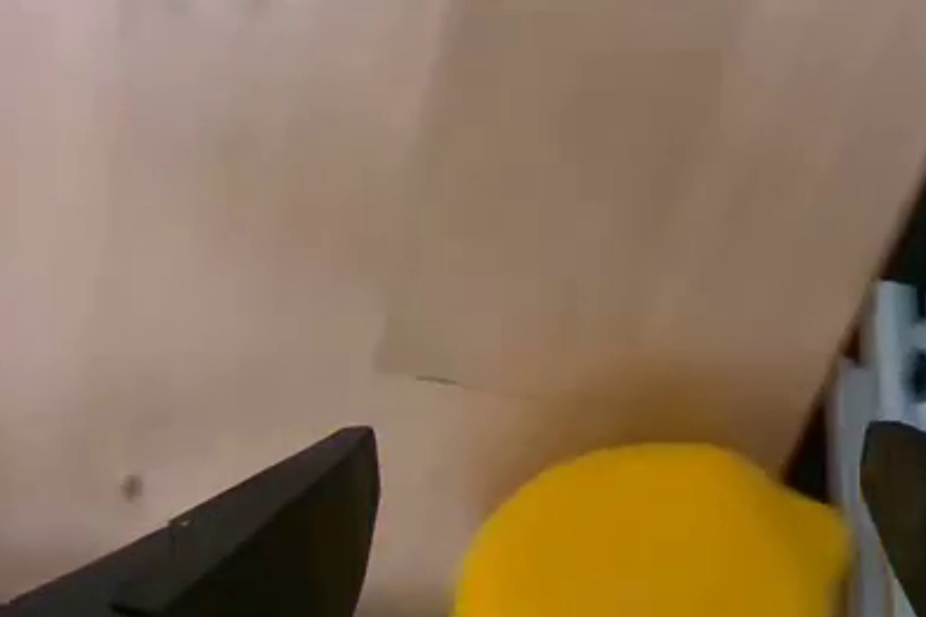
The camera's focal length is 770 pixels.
Prompt: gap between jaw tips and the yellow lemon at x=646, y=594?
Response: About 3.3 cm from the yellow lemon at x=646, y=594.

